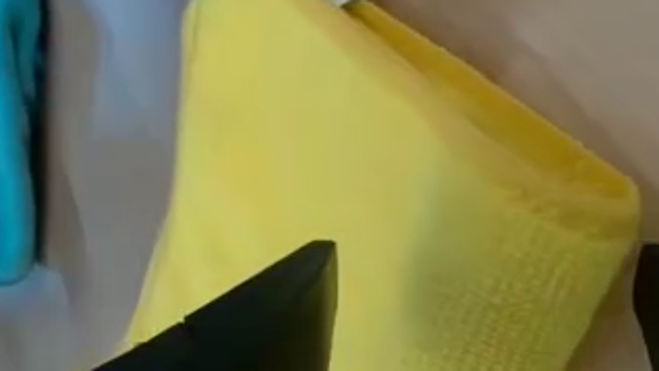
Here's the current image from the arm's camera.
Depth-wise, of the spot at (303, 361) and the spot at (442, 88), the nearer is the spot at (303, 361).
Comparing how far the spot at (23, 179) and the spot at (525, 284) are from the camera, the farther is the spot at (23, 179).
The camera's distance to the spot at (199, 351) comes out to 7.3 cm.
The camera is separated from the spot at (589, 108) by 9.9 cm.
The depth of the spot at (355, 71) is 13.6 cm.
The distance from the spot at (23, 179) to the spot at (442, 88) is 31.6 cm.
